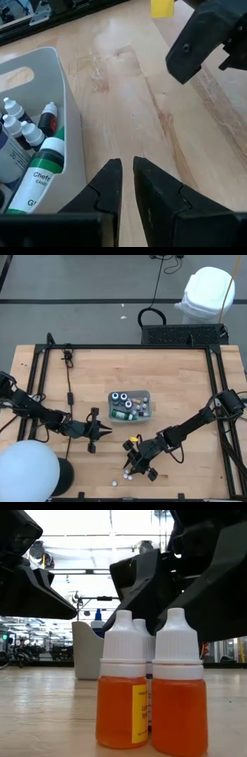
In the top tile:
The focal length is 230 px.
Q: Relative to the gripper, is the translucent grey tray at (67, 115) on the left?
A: Yes.
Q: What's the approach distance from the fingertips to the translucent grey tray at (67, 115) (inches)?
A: 3.6
